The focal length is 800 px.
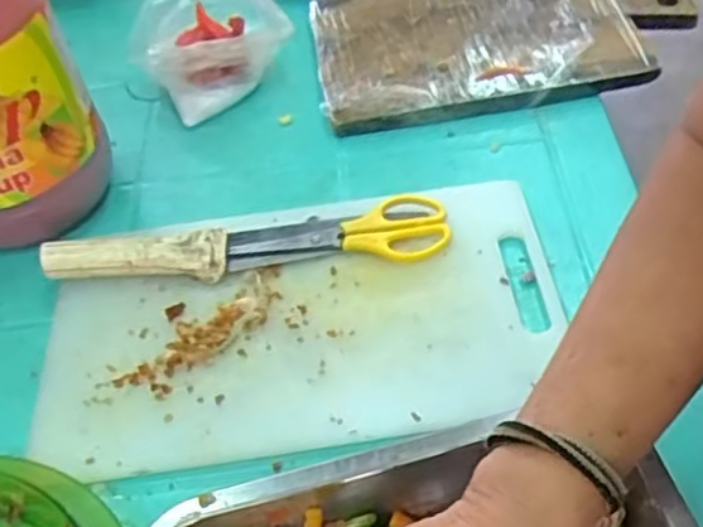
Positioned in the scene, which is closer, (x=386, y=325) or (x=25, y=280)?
(x=386, y=325)

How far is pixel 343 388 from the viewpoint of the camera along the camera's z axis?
475mm

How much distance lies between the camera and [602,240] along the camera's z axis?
0.550 metres

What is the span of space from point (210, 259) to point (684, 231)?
1.057 ft

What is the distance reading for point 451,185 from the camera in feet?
1.968

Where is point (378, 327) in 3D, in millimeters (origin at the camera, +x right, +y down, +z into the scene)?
(18, 42, 506)

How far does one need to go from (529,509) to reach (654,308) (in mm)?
101

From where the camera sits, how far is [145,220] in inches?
24.20

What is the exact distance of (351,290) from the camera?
1.748ft

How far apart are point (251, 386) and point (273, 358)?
24 mm

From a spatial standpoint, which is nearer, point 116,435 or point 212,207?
point 116,435

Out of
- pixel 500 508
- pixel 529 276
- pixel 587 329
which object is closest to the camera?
pixel 500 508

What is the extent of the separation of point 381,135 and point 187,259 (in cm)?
19.6

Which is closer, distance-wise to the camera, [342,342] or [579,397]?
[579,397]

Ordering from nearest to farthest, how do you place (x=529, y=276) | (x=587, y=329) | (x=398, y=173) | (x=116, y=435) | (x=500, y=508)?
(x=500, y=508), (x=587, y=329), (x=116, y=435), (x=529, y=276), (x=398, y=173)

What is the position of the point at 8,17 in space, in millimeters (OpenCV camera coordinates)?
(-202, -144, 511)

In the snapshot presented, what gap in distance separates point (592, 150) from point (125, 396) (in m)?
0.384

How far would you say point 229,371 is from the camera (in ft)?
1.623

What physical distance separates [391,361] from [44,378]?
0.222 metres

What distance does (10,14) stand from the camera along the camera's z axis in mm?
513

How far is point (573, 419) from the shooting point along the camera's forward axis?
311 millimetres

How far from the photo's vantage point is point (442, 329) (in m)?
0.495

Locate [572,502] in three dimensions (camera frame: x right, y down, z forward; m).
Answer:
(0.086, 0.093, 0.298)
